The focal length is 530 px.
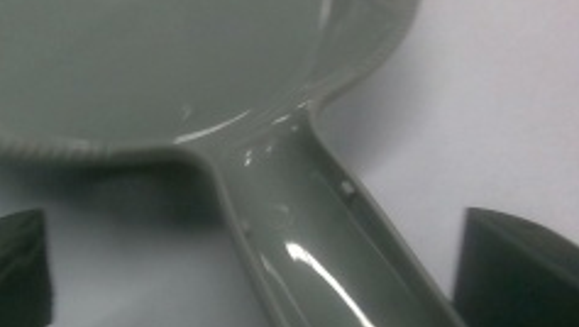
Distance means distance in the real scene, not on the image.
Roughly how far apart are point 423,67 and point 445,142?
0.031 meters

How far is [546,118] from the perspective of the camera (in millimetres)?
179

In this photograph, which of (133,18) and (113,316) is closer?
(113,316)

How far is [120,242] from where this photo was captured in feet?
0.433

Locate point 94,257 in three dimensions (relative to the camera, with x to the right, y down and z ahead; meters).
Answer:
(-0.050, 0.024, 0.128)

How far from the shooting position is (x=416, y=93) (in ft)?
0.583

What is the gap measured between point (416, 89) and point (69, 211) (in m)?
0.113

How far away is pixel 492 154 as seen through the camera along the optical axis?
0.167 metres

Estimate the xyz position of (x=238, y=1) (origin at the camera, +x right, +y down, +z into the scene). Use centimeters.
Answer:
(-1.8, -5.5, 18.5)

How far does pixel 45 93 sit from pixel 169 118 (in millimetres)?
39

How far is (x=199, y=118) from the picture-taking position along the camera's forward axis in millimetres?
154

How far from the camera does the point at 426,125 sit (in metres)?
0.171

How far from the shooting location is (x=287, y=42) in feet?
0.581

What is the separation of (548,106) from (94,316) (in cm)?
15.1

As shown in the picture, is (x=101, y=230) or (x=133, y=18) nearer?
(x=101, y=230)

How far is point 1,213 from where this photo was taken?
0.131m

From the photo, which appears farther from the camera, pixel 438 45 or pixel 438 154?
pixel 438 45
